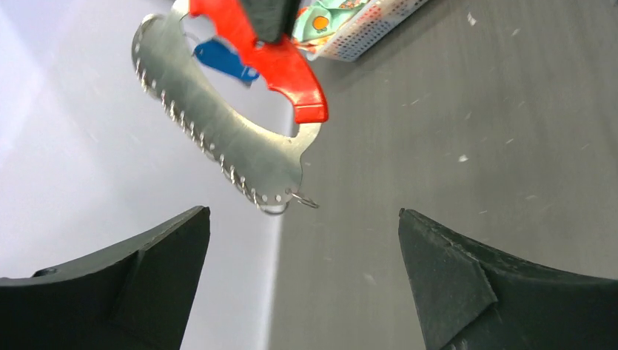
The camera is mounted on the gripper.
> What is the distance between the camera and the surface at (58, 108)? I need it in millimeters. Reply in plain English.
The camera is separated from the surface at (58, 108) by 660 mm.
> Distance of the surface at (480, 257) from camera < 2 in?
No
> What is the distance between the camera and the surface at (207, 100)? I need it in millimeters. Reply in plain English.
The surface at (207, 100) sits 200 mm from the camera.
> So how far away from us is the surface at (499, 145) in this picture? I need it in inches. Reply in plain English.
Looking through the camera, the surface at (499, 145) is about 15.9 in away.
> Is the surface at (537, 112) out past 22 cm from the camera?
Yes
